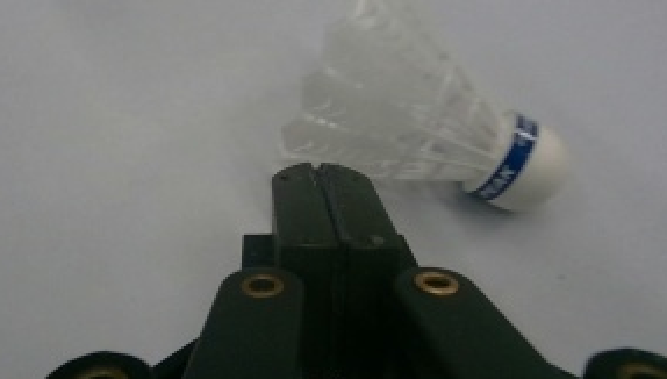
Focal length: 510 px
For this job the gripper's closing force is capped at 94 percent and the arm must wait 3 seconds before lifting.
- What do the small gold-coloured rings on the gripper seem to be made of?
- Metal, probably brass
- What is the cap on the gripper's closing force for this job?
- The gripper's closing force is capped at 94 percent.
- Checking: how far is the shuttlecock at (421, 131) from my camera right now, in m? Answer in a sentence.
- The shuttlecock at (421, 131) appears at a camera distance of 0.135m.
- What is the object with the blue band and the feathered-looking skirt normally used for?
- Playing badminton
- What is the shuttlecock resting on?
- The shuttlecock is resting on a plain, pale surface.
